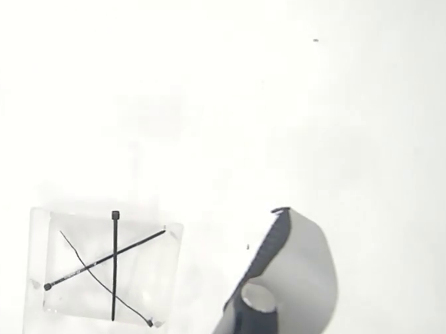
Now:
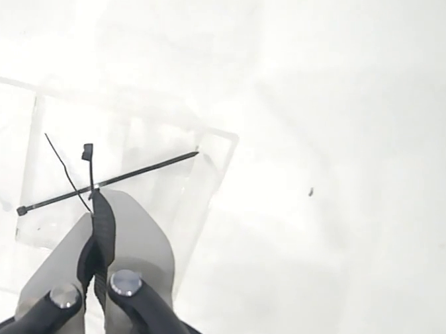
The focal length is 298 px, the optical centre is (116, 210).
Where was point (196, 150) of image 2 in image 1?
[164, 229]
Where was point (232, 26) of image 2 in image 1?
[171, 154]
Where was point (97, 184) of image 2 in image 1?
[98, 261]
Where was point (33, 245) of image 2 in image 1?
[56, 311]
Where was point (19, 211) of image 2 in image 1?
[45, 287]
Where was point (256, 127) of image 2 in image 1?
[199, 210]
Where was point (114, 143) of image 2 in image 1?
[108, 232]
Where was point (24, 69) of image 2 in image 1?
[43, 191]
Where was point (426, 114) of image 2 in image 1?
[298, 190]
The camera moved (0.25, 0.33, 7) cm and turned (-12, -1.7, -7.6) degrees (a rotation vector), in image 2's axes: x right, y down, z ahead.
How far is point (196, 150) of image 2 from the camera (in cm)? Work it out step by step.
In image 1: (164, 229)
Lens distortion: small
With the camera's turn undone = (164, 229) rotated by (12, 1.7, 7.6) degrees = (175, 173)
Parallax in y = 173 − 150 = 23 px
Pixels from centre = 173 − 210 = -37 px
Depth = (focal length × move down − pixels from centre × move ahead) ÷ parallax = (298 × 0.33 − (-37) × 7) ÷ 23 = (98.34 − (-259)) ÷ 23 = 357.34 ÷ 23 = 15.5 cm
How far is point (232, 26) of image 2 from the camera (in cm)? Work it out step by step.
In image 1: (171, 154)
Lens distortion: small
With the camera's turn undone = (171, 154) rotated by (12, 1.7, 7.6) degrees = (196, 94)
Parallax in y = 94 − 26 = 68 px
Pixels from centre = 94 − 210 = -116 px
Depth = (focal length × move down − pixels from centre × move ahead) ÷ parallax = (298 × 0.33 − (-116) × 7) ÷ 68 = (98.34 − (-812)) ÷ 68 = 910.34 ÷ 68 = 13.4 cm
